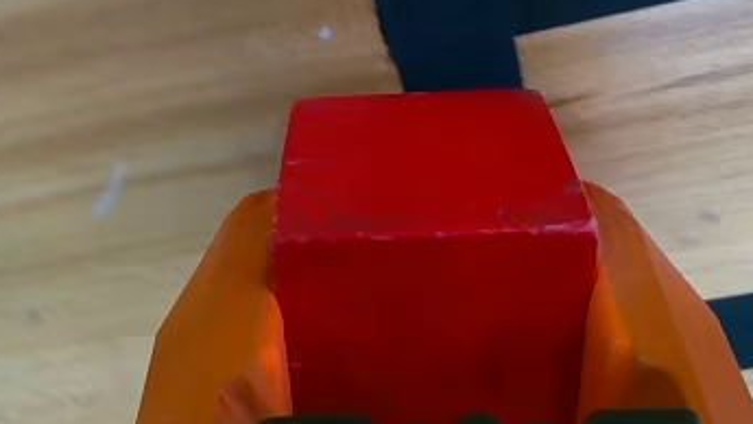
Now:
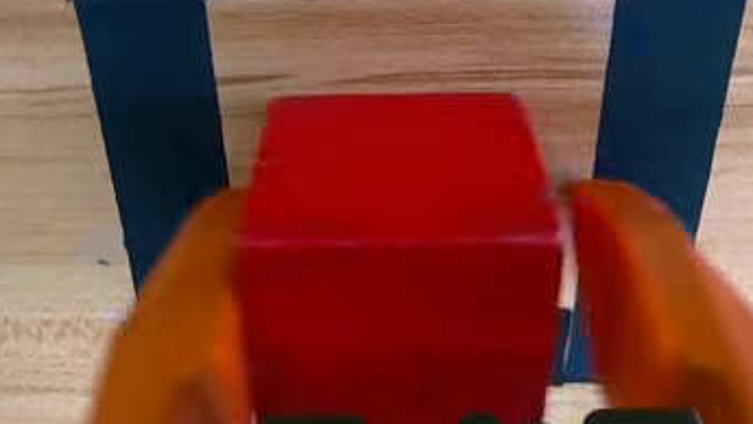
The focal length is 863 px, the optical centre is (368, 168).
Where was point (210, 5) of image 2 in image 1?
[520, 41]
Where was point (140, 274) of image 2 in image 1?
hidden
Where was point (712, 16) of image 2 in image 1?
out of view
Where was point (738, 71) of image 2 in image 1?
out of view
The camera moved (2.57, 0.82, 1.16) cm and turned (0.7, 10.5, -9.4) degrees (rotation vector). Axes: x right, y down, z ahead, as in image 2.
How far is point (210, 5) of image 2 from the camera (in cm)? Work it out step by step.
In image 1: (520, 41)
Lens distortion: small
Without the rotation = (520, 41) rotated by (-0.7, -10.5, 9.4) degrees = (378, 67)
Parallax in x = 378 − 210 = 168 px
Pixels from centre = 378 − 368 = 10 px
Depth = (focal length × move right − pixels from centre × move ahead) / parallax = (863 × 2.57 − 10 × 1.16) / 168 = (2217.91 − 11.6) / 168 = 2206.31 / 168 = 13.1 cm
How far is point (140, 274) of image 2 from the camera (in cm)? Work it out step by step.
In image 1: hidden, so can't triangulate
Estimated depth ≈ 15.6 cm
